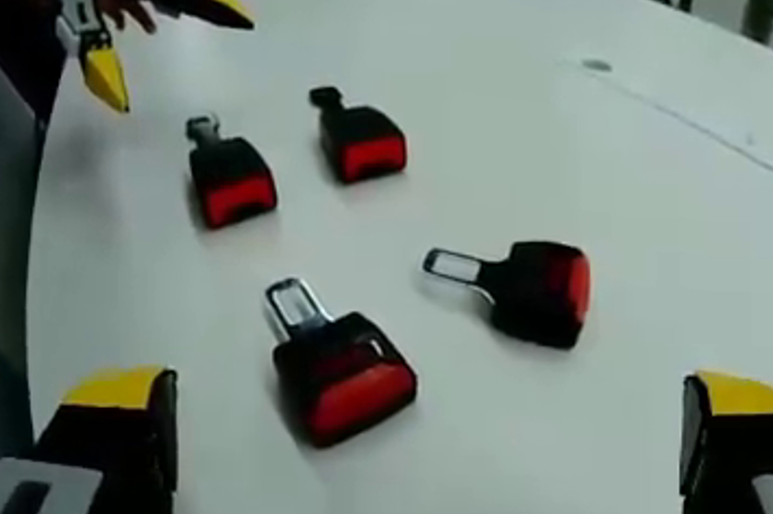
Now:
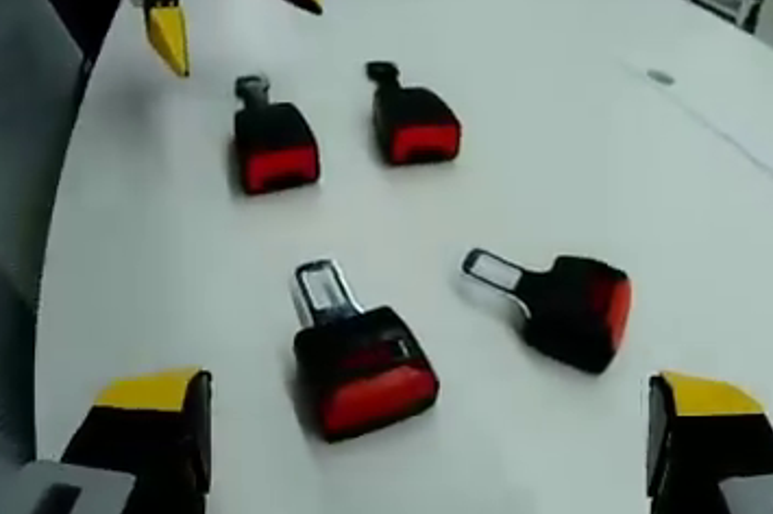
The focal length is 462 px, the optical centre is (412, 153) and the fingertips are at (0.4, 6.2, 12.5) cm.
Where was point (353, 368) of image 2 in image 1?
[331, 373]
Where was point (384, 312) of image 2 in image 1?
[354, 318]
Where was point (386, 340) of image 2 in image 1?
[359, 343]
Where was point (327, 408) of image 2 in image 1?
[313, 415]
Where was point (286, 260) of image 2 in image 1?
[255, 283]
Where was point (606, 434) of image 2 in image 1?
[586, 407]
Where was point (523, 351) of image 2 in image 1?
[493, 337]
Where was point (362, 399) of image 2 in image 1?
[345, 402]
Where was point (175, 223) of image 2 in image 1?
[145, 264]
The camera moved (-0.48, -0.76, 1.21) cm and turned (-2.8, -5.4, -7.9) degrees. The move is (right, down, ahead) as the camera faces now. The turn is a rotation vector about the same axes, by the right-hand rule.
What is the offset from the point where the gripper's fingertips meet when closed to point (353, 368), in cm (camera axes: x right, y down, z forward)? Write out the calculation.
In image 1: (331, 373)
Lens distortion: noticeable, but triangulation still works here
Without the rotation = (331, 373) rotated by (2.8, 5.4, 7.9) degrees = (350, 333)
Shift in y = 333 - 368 = -35 px
Pixels from centre = 333 - 153 = 180 px
Depth = (focal length * move down - pixels from centre * move ahead) / shift = (462 * (-0.76) - 180 * 1.21) / (-35) = (-351.12 - 217.8) / (-35) = -568.92 / (-35) = 16.3 cm
Right of the camera ~ -2.3 cm
Down from the camera ~ 8.2 cm
Offset = (right, down, depth) - fingertips = (-2.3, 8.2, 16.3) - (0.4, 6.2, 12.5) = (-2.7, 2.0, 3.8) cm
If I closed now, would that point be between the fingertips? no
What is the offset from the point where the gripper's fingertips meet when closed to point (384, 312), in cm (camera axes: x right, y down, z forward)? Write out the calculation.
In image 1: (354, 318)
Lens distortion: small
Without the rotation = (354, 318) rotated by (2.8, 5.4, 7.9) degrees = (378, 285)
Shift in y = 285 - 312 = -27 px
Pixels from centre = 285 - 153 = 132 px
Depth = (focal length * move down - pixels from centre * move ahead) / shift = (462 * (-0.76) - 132 * 1.21) / (-27) = (-351.12 - 159.72) / (-27) = -510.84 / (-27) = 18.9 cm
Right of the camera ~ -1.2 cm
Down from the camera ~ 6.8 cm
Offset = (right, down, depth) - fingertips = (-1.2, 6.8, 18.9) - (0.4, 6.2, 12.5) = (-1.6, 0.6, 6.4) cm
If I closed now, would that point be between the fingertips? no
